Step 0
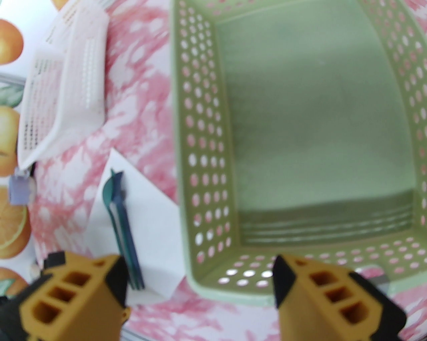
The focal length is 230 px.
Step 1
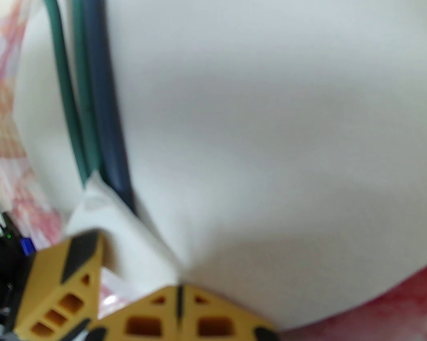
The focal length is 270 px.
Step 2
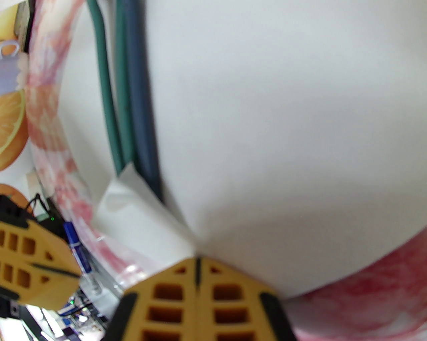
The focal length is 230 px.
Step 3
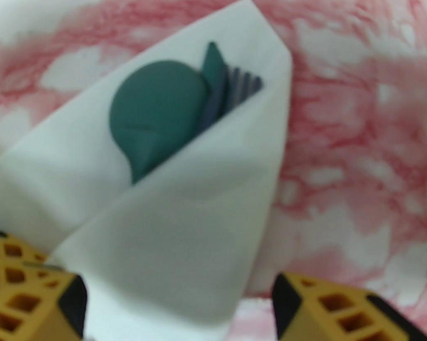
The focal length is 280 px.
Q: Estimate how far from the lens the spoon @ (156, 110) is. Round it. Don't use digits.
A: Ten centimetres.
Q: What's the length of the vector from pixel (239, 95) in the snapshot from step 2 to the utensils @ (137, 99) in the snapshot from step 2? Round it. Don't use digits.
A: Four centimetres.
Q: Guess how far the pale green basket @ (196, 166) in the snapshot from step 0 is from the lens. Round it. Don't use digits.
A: Seventeen centimetres.
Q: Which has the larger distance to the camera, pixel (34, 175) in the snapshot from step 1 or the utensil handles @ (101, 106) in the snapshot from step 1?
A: Pixel (34, 175) in the snapshot from step 1.
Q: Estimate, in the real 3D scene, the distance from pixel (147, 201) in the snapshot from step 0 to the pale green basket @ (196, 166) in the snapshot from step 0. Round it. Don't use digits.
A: Fourteen centimetres.
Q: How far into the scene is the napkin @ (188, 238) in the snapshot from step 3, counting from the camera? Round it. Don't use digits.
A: Eleven centimetres.
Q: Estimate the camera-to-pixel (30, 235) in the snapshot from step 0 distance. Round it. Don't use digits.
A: Sixty-one centimetres.
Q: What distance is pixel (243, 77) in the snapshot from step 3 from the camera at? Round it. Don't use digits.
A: Eleven centimetres.
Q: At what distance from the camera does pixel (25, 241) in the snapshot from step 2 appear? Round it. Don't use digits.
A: Nine centimetres.
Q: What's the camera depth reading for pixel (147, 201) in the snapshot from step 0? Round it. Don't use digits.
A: Twenty-eight centimetres.
